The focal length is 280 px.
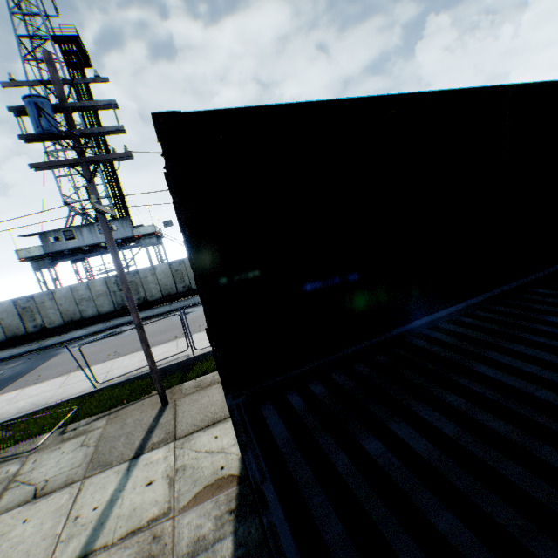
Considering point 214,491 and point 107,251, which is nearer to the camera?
point 214,491

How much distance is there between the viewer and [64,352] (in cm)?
1719

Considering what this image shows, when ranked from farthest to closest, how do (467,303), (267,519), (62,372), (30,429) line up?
(62,372), (30,429), (467,303), (267,519)

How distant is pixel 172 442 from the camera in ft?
23.0

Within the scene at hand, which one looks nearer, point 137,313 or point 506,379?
point 506,379

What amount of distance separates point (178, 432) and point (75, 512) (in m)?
2.34

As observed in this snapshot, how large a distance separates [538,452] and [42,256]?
31.0 meters

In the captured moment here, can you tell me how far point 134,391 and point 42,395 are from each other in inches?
185

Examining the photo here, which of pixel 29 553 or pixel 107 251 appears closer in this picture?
pixel 29 553

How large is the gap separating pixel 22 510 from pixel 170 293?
18.9m

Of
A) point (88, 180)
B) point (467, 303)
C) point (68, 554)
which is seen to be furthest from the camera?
point (88, 180)

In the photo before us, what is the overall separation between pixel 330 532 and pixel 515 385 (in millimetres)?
2069

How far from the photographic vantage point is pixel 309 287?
353 cm

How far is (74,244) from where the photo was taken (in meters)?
24.3

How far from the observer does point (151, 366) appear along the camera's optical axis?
8438 mm

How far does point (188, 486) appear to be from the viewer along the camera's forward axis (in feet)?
18.5

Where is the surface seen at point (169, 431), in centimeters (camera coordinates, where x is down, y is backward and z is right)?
(408, -748, -293)

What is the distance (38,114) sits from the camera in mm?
6320

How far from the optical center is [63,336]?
20.4 m

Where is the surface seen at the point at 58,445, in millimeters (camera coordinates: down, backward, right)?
(4716, -7922, -6251)

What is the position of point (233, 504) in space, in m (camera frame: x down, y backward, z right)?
(4.11, -5.09, -0.83)

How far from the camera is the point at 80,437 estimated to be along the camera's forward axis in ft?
26.5

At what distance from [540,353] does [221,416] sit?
703cm
